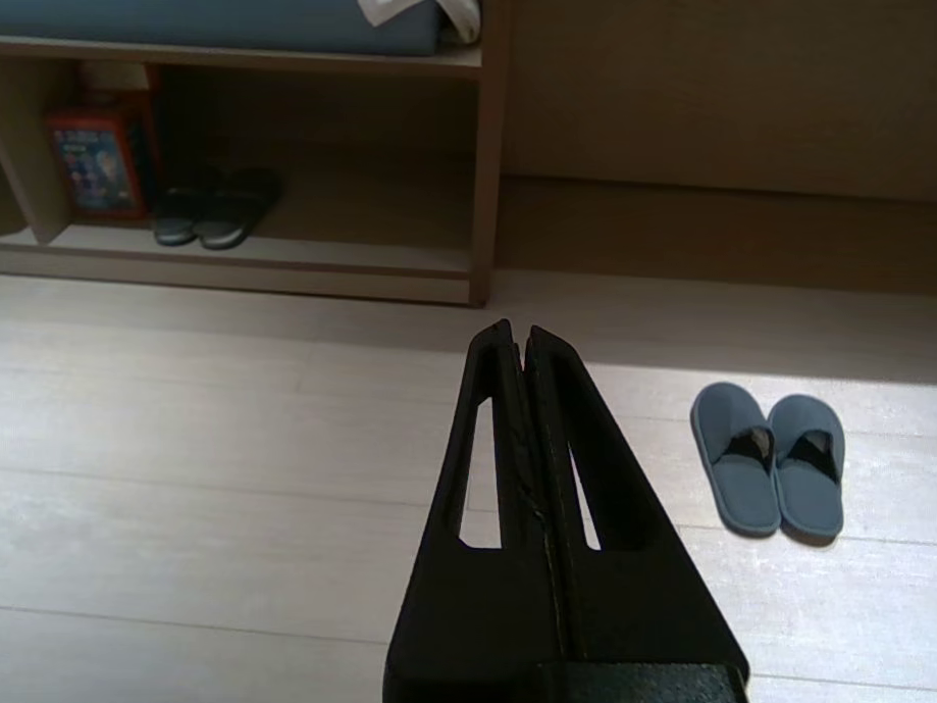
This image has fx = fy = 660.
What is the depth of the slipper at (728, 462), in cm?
93.3
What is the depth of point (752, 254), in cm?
136.9
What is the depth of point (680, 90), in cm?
143.5
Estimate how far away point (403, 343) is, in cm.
113.8
